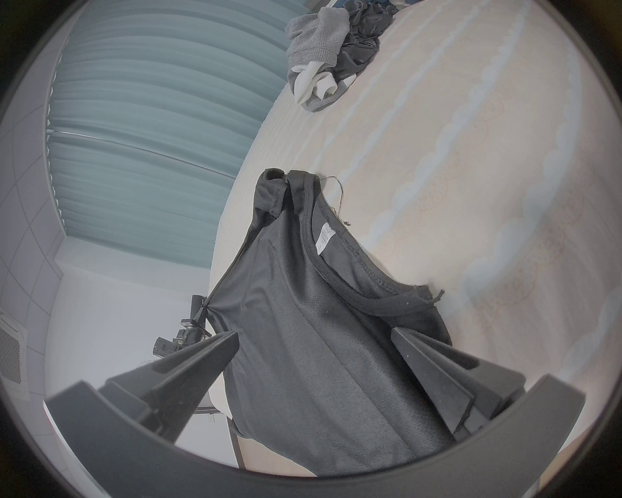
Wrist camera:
The camera is separated from the spot at pixel x=219, y=239 by 41.7 in.
By my estimate, the spot at pixel x=293, y=238 is 8.2 in from the camera.
The depth of the spot at pixel x=367, y=162 is 5.9 in.
For the spot at pixel x=233, y=170 versus the spot at pixel x=319, y=326, the deeper object is the spot at pixel x=233, y=170.
The distance from the camera to the spot at pixel x=225, y=155 comes out to 51.2 in.
